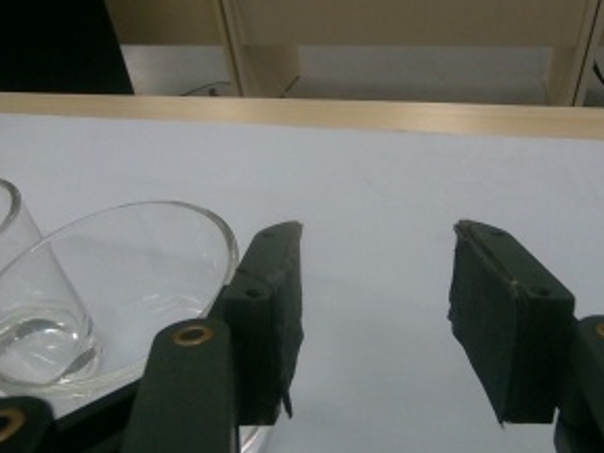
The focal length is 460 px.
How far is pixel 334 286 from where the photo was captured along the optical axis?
236 millimetres

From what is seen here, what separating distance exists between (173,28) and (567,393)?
6.372 ft

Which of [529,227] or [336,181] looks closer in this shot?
[529,227]

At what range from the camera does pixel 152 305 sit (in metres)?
0.180

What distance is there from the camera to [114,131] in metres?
0.424

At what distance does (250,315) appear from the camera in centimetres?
7.5

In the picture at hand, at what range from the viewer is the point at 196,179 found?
33.7cm

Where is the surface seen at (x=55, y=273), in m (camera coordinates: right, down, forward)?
(-0.081, 0.016, 0.157)

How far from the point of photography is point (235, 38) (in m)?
1.695

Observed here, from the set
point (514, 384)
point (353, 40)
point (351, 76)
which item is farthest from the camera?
point (351, 76)

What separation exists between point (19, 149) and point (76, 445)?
423mm

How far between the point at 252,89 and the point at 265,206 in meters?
1.677

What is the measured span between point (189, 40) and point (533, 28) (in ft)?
4.020

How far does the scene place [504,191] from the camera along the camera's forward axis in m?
0.279

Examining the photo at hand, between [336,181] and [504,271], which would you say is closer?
[504,271]

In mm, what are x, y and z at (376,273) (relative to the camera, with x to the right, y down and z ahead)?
(39, 25, 238)

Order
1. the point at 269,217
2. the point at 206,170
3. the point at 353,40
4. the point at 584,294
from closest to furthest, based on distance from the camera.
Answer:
the point at 584,294 < the point at 269,217 < the point at 206,170 < the point at 353,40

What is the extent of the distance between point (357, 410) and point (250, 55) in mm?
1823

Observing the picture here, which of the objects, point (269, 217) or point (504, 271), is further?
point (269, 217)

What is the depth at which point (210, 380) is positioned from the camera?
6.1 cm

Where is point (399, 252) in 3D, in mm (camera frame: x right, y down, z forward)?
(54, 14, 248)

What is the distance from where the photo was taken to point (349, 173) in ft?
1.042

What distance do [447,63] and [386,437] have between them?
2.351 metres
